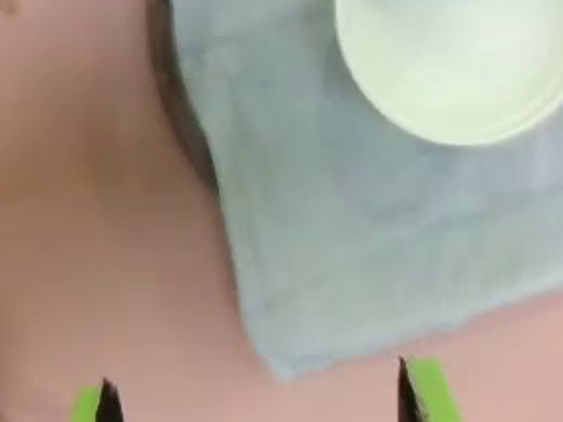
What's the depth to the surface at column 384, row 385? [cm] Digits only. 43.2
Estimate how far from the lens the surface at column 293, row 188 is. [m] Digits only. 0.355
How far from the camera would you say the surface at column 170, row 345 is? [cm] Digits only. 38.7
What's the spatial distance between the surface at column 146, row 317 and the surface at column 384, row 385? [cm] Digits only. 15.4
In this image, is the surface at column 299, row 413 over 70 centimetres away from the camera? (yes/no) No.
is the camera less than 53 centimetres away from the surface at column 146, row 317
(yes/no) Yes.
